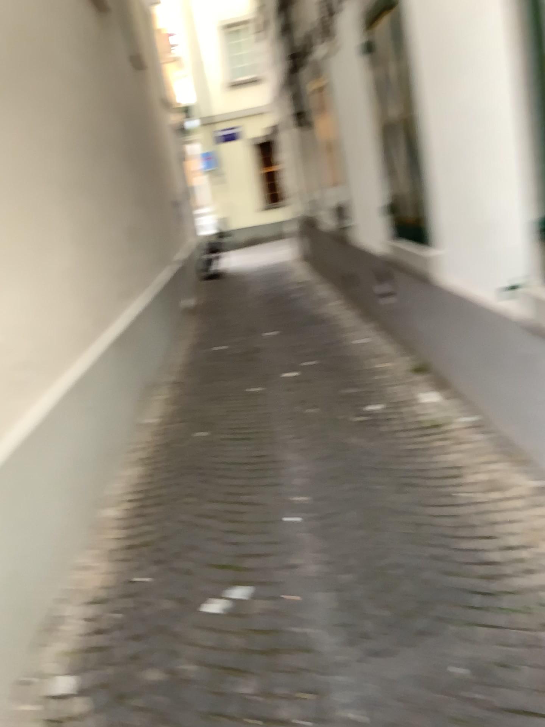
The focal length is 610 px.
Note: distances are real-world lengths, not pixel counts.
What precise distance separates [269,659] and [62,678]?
2.25ft

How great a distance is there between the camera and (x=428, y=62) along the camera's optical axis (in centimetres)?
318

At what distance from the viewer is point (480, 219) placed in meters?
2.94

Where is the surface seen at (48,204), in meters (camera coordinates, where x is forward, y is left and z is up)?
(3.27, 1.20, 0.84)

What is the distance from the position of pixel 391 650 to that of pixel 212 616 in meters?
0.67

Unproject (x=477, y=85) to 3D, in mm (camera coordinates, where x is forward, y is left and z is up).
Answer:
(2611, -865, 1175)

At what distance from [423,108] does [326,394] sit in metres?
1.94

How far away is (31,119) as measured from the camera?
10.4 ft

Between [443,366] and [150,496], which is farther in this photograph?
[443,366]

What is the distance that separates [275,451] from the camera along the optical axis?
3.60 m

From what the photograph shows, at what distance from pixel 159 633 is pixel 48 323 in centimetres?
152

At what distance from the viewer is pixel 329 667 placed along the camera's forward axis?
1943 mm

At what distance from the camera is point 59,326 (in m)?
3.09

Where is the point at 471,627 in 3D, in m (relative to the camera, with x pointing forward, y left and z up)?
(1.96, -0.63, -0.85)

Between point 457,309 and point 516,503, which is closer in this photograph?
point 516,503

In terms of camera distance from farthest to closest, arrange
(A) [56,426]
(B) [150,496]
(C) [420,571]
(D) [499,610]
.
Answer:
1. (B) [150,496]
2. (A) [56,426]
3. (C) [420,571]
4. (D) [499,610]

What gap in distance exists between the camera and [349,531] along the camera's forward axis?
8.67ft

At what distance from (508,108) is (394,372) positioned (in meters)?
2.38

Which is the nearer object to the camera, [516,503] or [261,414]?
[516,503]

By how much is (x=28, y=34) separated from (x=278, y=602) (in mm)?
3035

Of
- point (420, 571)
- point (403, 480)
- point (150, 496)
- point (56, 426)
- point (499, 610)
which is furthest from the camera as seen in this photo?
point (150, 496)

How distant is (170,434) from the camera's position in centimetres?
409

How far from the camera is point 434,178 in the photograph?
12.0 feet
